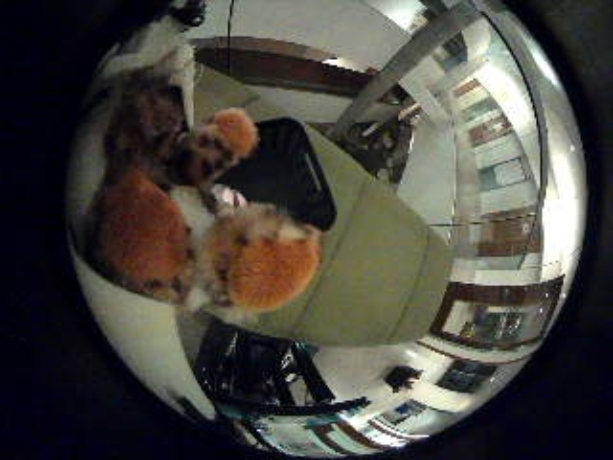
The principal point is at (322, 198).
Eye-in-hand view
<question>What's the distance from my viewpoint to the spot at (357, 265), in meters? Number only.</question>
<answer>0.512</answer>
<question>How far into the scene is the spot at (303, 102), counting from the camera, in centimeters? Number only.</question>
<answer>396.3</answer>
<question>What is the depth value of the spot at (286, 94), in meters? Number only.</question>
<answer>3.575</answer>
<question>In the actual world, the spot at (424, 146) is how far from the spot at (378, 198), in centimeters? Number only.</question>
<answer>447.6</answer>
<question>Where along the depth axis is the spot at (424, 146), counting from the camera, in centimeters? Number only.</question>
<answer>374.7</answer>
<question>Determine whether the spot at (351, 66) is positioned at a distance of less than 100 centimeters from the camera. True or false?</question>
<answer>False</answer>
